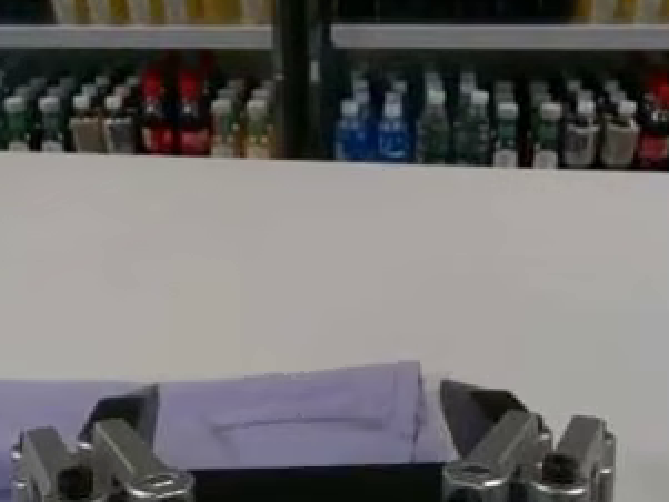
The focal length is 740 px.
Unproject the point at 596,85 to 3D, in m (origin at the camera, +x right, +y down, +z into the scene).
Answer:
(0.525, -0.329, 1.503)

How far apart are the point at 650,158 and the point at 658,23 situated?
0.24 metres

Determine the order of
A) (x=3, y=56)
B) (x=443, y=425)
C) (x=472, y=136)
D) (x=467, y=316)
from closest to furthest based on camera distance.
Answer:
(x=443, y=425), (x=467, y=316), (x=472, y=136), (x=3, y=56)

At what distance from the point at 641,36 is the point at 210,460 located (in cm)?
122.3

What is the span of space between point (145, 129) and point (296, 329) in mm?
1138

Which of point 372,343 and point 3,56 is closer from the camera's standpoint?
point 372,343

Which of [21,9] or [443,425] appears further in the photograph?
[21,9]

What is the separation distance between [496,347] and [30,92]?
1389 millimetres

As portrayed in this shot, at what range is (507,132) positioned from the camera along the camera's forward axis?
140.1 cm

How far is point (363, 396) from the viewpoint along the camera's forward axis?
378 mm

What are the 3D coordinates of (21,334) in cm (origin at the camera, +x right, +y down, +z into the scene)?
(-18.5, 4.9, 42.8)

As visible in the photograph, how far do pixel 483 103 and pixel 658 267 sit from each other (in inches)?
37.55

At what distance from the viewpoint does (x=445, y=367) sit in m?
0.40

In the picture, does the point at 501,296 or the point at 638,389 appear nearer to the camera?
the point at 638,389

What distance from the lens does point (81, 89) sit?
1.57 meters

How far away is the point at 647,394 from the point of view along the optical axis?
0.38 metres

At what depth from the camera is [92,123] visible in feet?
4.81

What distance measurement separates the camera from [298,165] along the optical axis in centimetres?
62.7

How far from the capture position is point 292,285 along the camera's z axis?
18.59 inches

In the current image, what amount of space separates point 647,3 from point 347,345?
1.14 m

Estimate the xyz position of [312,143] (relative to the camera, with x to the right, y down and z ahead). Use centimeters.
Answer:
(-4.3, -20.5, 143.0)

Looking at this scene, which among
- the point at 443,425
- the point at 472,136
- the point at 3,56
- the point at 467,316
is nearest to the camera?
the point at 443,425

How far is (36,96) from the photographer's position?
5.083 ft
